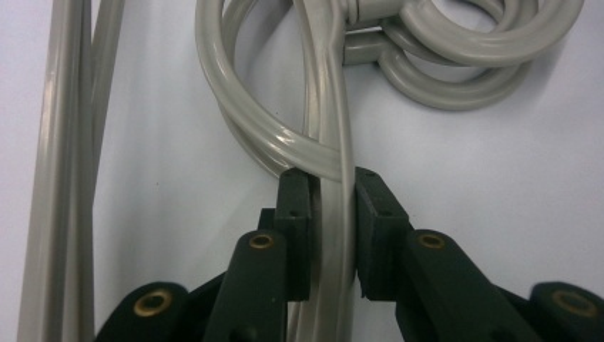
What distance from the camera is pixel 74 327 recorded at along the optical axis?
0.276 ft

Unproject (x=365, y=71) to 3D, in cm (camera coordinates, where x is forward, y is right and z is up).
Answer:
(13.3, 2.8, 4.3)

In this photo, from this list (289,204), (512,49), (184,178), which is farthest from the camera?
(184,178)

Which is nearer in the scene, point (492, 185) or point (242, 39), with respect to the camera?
point (492, 185)

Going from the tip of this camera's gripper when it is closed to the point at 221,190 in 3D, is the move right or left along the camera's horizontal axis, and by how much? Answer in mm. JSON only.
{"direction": "left", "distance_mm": 43}

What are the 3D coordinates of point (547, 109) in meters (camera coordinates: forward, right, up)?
(0.119, 0.096, 0.024)

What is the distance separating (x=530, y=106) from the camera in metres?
0.120

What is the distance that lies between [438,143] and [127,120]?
138 millimetres

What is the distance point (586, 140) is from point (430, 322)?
10.7 cm

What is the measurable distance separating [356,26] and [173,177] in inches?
3.83

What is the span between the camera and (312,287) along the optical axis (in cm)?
8.4

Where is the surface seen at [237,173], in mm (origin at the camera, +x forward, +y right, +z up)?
(129, -26, -1)

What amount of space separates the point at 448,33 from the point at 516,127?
0.149ft

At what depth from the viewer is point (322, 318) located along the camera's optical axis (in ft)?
0.268

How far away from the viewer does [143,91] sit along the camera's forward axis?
0.484ft

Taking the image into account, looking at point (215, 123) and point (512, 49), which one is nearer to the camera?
point (512, 49)

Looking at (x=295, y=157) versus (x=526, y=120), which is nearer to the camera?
(x=295, y=157)

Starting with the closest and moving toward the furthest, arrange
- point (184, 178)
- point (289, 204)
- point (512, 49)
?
point (289, 204), point (512, 49), point (184, 178)

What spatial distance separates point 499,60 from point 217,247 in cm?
12.6

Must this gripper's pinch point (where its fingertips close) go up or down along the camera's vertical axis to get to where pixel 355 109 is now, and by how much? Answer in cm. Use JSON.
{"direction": "up", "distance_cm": 3.3}

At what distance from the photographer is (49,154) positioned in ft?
0.292

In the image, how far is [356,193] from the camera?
0.282ft

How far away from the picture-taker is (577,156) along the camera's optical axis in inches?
4.44

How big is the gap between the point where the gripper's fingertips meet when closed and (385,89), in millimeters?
51

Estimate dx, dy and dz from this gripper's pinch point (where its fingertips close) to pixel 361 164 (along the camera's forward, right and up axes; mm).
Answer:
(10, 13, 9)

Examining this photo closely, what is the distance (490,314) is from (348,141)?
0.178 feet

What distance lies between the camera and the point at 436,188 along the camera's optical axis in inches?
4.57
